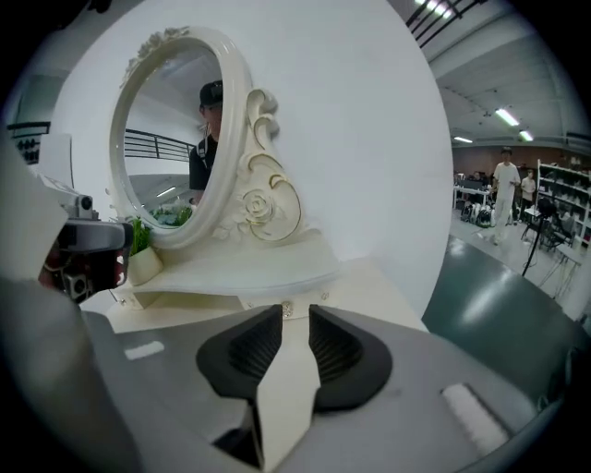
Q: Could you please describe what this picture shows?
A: A wide-angle view from a gripper shows a cream vanity with an ornate oval mirror and a small potted plant, with people and shelves in a large room in the background.
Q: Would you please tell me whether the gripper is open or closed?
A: The gripper is open, with a gap between its two black fingers.
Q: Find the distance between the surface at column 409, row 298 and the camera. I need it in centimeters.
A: about 41.0 cm
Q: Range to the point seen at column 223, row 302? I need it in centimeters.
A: about 29.1 cm
